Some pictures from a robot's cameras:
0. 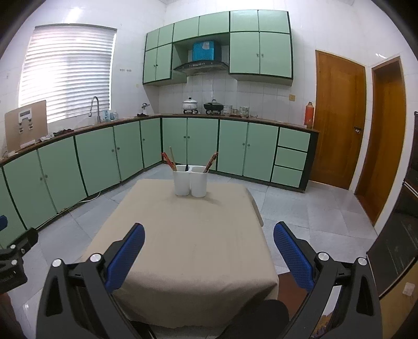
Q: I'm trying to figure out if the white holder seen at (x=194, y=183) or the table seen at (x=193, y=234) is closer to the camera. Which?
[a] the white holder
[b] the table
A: b
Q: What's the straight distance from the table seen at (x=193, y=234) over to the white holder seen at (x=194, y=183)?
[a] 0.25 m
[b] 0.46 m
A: a
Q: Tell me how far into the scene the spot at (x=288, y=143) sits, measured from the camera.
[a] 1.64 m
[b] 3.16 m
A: a
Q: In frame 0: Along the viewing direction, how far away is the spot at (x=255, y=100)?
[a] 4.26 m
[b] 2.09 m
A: b
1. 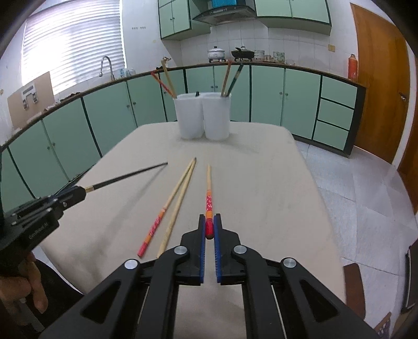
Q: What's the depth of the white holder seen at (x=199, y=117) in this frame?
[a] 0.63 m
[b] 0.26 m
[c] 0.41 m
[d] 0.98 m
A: c
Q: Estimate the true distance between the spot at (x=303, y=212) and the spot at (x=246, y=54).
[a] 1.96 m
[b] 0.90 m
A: a
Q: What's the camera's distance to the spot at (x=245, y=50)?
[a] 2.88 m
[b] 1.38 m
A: b
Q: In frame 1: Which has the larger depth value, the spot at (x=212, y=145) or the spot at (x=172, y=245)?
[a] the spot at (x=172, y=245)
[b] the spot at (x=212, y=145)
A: b
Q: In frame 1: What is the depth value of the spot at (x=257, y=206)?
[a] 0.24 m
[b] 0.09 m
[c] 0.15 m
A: a
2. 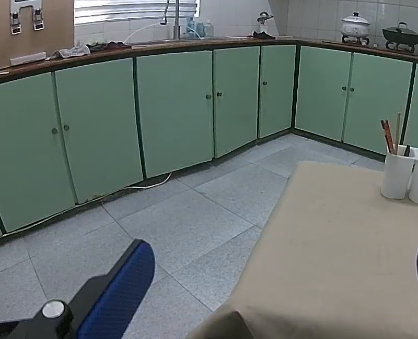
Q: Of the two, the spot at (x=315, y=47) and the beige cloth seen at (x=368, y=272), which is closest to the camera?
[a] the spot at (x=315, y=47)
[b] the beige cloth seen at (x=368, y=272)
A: b
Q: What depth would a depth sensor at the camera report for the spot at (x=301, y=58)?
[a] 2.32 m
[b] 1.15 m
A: a
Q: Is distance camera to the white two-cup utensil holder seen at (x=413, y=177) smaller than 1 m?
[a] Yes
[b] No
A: a
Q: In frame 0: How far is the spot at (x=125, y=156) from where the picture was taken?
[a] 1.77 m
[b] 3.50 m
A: a
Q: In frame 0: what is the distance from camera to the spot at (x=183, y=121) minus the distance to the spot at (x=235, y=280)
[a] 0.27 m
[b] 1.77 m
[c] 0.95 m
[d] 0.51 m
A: b
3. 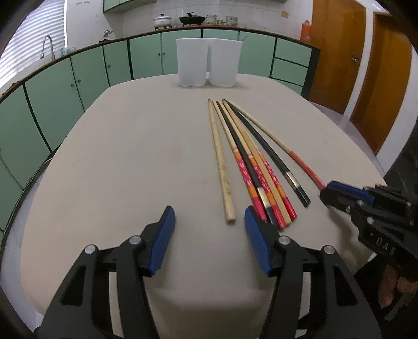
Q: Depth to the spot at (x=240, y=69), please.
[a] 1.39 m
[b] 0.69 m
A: a
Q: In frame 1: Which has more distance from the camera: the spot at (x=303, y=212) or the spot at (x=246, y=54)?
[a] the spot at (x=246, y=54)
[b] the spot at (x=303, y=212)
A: a
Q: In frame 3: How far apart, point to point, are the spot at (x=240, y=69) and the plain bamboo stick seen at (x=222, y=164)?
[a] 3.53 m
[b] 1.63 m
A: b
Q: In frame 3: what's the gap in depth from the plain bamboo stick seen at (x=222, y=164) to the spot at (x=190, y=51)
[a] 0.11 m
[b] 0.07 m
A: a
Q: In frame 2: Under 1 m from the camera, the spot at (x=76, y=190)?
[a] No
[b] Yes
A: a
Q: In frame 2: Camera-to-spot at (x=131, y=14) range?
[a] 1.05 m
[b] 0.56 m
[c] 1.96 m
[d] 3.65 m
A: c
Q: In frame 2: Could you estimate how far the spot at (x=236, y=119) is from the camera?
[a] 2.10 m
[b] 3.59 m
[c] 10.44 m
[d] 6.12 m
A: a
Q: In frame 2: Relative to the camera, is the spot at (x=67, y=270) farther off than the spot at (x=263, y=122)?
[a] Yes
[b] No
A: b
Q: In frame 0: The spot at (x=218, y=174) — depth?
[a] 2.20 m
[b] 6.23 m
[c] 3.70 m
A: a
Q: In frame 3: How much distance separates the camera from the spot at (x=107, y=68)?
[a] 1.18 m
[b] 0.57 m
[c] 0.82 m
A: a
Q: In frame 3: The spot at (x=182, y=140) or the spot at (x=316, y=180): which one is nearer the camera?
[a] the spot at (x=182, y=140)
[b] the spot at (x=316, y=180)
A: b
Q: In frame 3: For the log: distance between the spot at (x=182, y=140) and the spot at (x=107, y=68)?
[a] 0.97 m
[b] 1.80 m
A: b
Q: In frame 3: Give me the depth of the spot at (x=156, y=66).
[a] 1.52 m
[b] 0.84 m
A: a
